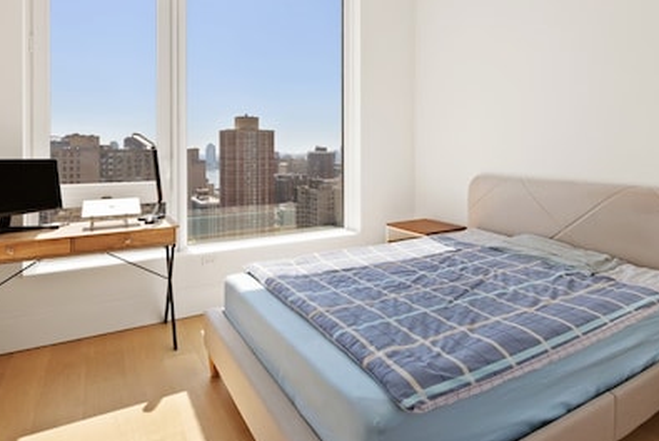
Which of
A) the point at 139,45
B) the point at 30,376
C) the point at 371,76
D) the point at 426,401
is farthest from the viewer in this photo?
the point at 371,76

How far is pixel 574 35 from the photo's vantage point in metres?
2.71

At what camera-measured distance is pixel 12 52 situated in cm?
261

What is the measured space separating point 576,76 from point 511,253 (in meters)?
1.29

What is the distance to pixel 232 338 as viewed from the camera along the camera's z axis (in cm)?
216

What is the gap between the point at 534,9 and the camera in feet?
9.62

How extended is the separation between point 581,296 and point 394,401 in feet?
3.90

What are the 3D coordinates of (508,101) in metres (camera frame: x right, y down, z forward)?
(1.41, -0.95, 3.23)

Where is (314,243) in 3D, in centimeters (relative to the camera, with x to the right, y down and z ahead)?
(-13, 18, 392)

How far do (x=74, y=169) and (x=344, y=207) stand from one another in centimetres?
230

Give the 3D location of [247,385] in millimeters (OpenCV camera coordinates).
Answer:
(-319, 635, 1804)

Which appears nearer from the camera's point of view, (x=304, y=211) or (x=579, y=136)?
(x=579, y=136)

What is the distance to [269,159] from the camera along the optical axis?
3.80 m

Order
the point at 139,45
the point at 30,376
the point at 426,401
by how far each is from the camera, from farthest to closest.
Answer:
1. the point at 139,45
2. the point at 30,376
3. the point at 426,401

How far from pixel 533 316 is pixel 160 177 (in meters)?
2.64

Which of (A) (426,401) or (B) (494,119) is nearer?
(A) (426,401)

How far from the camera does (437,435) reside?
130 centimetres

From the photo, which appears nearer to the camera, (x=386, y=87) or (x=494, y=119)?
(x=494, y=119)

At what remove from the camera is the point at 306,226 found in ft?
13.7

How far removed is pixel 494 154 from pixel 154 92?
107 inches

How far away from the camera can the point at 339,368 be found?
4.80 feet

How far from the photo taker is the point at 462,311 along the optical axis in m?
1.82

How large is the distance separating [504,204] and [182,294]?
253 centimetres
